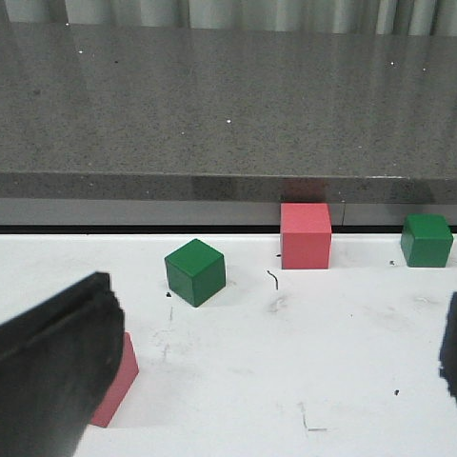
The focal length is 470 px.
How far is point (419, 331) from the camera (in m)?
0.511
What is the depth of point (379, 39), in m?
1.077
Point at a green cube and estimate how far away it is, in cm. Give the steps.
Pixel: (194, 267)
Opposite edges: (171, 289), (219, 252)
Size in pixels = sqrt((219 - 171)^2 + (289 - 252)^2) = 61 px
Physical size: about 7.2 cm
Depth = focal length * physical size / size in pixels = 470 * 7.2 / 61 = 55.5 cm
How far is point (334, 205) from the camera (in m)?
0.615
